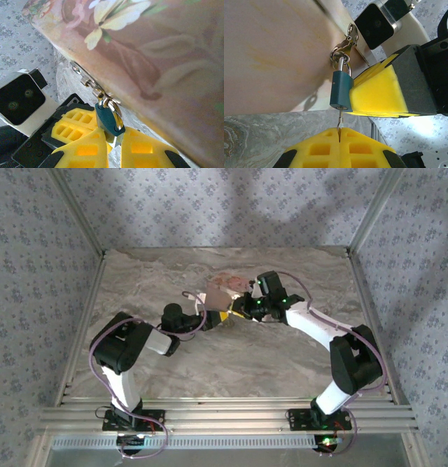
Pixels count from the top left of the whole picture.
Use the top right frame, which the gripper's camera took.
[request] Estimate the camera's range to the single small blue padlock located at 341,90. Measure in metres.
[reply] That's 0.092 m.
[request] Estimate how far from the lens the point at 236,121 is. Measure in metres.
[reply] That's 0.160 m.
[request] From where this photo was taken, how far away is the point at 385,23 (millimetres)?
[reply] It's about 146 mm away.
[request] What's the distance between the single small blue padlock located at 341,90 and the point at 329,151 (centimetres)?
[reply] It's about 3.8 cm.
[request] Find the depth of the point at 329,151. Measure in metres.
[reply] It's about 0.072 m away.
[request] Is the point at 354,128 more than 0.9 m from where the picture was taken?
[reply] no
